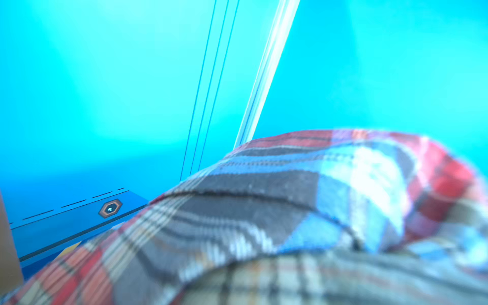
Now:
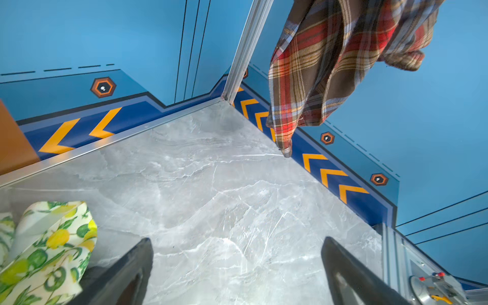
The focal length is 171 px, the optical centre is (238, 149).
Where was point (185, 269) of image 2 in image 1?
out of view
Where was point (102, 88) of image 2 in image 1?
[109, 209]
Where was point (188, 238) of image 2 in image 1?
out of view
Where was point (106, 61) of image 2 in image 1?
[118, 187]
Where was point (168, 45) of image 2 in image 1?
[173, 162]
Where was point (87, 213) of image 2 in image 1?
out of view
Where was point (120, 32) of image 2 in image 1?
[134, 163]
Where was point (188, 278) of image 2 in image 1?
out of view
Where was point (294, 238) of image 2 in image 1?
out of view
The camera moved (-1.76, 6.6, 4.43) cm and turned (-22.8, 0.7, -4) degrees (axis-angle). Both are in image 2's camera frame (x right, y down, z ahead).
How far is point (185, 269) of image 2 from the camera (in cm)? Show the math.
In image 1: out of view, so can't triangulate
Depth ≈ 31.0 cm
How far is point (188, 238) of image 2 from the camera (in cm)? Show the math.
In image 1: out of view, so can't triangulate
Depth ≈ 34.2 cm
